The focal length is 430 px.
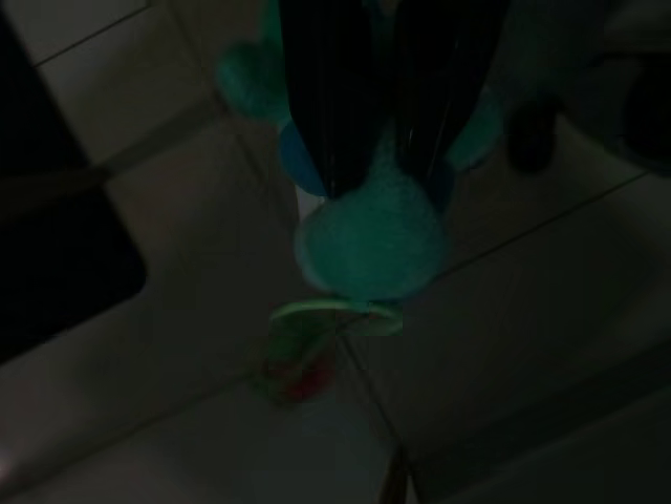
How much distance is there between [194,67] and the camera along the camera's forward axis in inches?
24.85

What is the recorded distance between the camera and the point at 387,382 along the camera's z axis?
650 mm

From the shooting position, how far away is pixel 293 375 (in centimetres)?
64.4

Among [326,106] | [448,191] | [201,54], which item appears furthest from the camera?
[201,54]

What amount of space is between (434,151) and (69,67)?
2.344 ft

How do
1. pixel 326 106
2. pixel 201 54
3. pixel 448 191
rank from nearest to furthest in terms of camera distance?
1. pixel 326 106
2. pixel 448 191
3. pixel 201 54

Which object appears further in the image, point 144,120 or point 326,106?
point 144,120

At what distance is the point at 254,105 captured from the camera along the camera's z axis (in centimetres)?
9.4

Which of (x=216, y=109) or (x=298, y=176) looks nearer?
(x=298, y=176)

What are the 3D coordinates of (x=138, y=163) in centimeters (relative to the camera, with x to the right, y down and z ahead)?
(-30.7, -13.1, 66.1)

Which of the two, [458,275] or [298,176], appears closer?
[298,176]

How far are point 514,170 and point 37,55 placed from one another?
723 millimetres

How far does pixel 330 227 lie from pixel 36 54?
0.693 m

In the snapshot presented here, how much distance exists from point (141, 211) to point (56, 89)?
20.1 cm

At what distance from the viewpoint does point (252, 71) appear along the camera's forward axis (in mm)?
89

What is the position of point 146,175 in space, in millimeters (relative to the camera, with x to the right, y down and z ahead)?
(-296, -111, 663)

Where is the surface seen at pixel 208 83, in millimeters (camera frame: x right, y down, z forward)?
(-196, -252, 653)

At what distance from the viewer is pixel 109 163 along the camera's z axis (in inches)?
26.01

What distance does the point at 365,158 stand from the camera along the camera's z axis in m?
0.085

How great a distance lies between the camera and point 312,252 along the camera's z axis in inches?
4.11

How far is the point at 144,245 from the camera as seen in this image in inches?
26.35

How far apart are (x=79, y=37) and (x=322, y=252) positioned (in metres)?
0.666

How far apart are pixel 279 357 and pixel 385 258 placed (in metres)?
0.584
